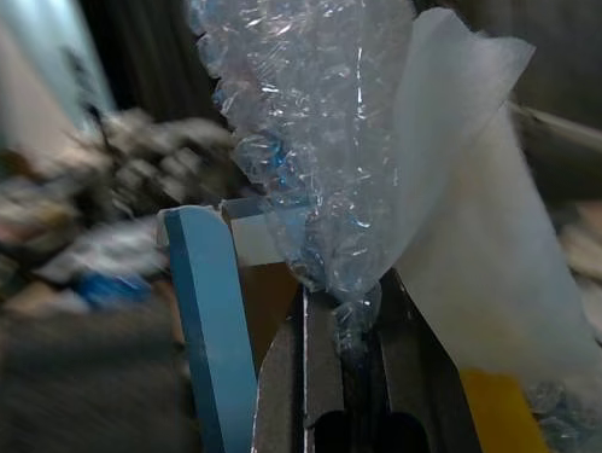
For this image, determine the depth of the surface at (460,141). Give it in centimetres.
10.4
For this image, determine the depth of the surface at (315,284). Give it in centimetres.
8.5
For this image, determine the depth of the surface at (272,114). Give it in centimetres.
9.7
